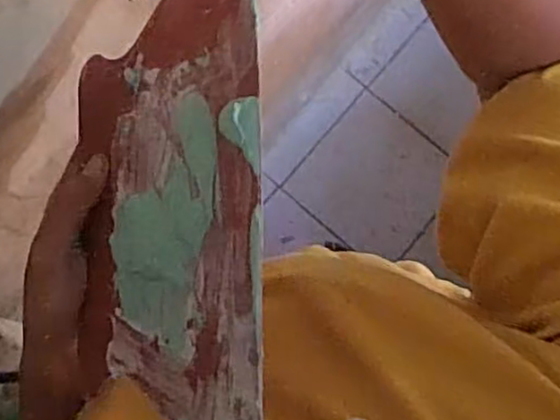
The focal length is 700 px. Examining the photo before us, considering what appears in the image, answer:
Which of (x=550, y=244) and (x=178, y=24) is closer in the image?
(x=550, y=244)

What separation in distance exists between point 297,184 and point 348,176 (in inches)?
4.89

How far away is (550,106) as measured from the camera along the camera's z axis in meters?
0.338

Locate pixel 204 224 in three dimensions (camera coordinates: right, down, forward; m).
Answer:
(-0.032, 0.006, 0.293)

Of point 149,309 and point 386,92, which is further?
point 386,92

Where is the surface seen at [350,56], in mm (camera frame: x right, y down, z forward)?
(156, -338, 1541)

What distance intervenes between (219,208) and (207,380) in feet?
0.224

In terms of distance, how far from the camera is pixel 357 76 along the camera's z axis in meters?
1.561

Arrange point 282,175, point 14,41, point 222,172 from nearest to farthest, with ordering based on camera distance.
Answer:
point 222,172 < point 14,41 < point 282,175

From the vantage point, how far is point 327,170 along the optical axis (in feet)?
5.197

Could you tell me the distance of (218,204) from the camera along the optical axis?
0.946 feet

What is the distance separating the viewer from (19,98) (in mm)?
376

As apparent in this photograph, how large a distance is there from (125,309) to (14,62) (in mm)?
135

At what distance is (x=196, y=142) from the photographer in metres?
0.306

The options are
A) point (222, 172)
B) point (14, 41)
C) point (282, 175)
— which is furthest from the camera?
point (282, 175)

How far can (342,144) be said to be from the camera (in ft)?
5.223

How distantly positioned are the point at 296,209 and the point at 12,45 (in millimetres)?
1246

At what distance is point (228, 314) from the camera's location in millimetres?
272

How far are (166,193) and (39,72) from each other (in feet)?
0.393

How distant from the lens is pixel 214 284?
284 mm

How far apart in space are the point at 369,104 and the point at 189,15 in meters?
1.301

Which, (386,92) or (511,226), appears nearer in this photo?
(511,226)

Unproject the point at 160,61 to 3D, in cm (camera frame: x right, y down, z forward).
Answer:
(-5.9, -7.3, 34.1)
